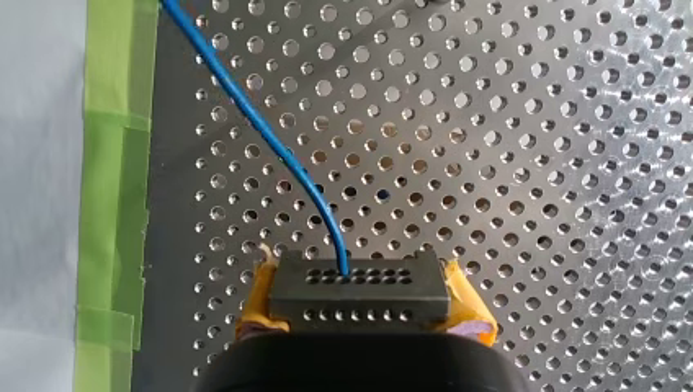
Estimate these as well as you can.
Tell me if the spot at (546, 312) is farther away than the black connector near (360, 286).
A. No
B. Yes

B. Yes

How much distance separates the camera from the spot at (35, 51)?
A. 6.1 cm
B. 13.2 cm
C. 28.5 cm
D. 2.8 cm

C. 28.5 cm

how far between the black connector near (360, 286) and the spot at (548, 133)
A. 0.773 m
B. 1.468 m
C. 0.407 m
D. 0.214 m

D. 0.214 m

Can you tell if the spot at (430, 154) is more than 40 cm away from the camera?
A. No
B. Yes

A. No

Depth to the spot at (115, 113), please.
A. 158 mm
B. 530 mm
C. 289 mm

C. 289 mm

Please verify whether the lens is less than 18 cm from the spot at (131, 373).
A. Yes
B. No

B. No

